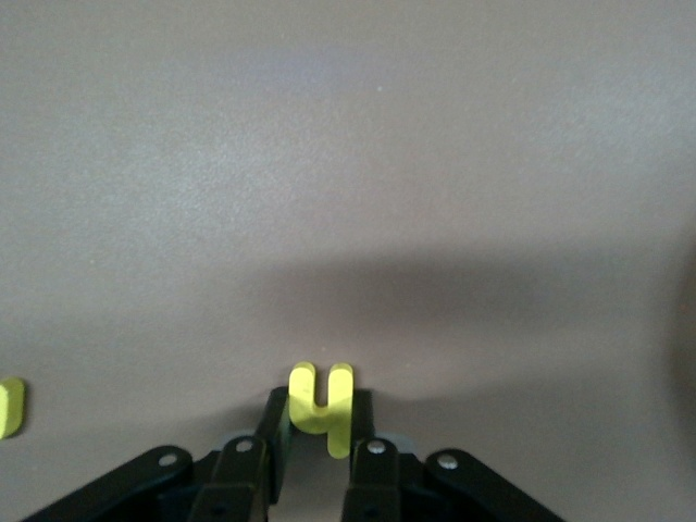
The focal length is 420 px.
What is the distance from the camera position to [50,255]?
0.16 metres

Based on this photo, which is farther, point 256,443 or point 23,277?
point 23,277

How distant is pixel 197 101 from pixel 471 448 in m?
0.17

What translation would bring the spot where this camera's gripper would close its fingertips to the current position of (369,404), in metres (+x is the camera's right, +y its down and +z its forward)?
(0.017, -0.010, -0.017)

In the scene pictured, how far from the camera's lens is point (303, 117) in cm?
15.3

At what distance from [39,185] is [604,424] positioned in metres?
0.23

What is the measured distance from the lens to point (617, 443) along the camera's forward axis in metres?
0.16

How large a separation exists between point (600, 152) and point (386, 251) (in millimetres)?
87

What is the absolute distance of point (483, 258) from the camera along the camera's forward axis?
0.16m

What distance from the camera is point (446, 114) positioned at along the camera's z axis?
153mm

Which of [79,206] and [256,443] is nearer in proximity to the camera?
[256,443]

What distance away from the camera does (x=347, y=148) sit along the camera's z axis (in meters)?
0.15

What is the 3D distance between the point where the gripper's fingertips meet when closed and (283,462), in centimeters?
2.6

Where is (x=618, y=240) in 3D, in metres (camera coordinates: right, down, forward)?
(0.100, -0.008, 0.156)

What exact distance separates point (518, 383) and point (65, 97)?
0.20m

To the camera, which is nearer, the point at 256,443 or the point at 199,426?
the point at 256,443

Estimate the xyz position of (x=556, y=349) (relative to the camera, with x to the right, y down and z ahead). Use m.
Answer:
(0.078, 0.033, 0.159)

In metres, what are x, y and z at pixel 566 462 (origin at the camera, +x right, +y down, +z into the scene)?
(0.083, 0.078, 0.162)

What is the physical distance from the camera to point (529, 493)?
16.2 cm

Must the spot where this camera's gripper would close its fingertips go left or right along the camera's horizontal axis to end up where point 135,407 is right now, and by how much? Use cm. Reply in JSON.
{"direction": "left", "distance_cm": 7.2}

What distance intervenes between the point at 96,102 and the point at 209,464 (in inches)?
5.21

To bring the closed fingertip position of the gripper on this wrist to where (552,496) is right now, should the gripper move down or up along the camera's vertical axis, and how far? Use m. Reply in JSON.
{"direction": "down", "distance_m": 0.031}

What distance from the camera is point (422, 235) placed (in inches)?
6.14

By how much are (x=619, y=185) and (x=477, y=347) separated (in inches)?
3.14

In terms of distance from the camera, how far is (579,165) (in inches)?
6.08
